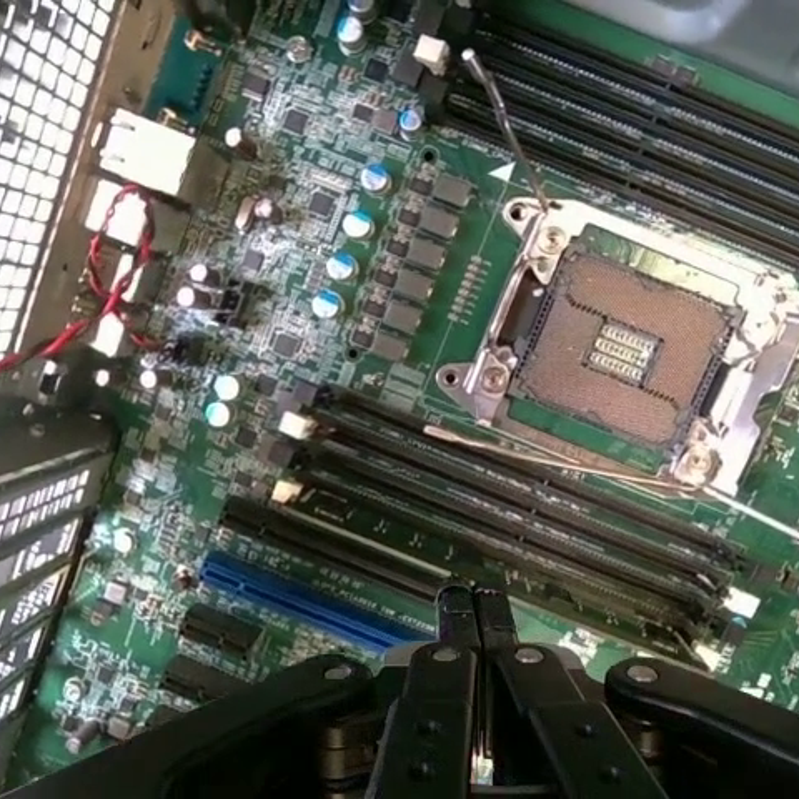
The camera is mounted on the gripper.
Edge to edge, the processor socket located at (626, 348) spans 0.06 m.
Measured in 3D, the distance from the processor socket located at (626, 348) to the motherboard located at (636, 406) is 0.02 m.
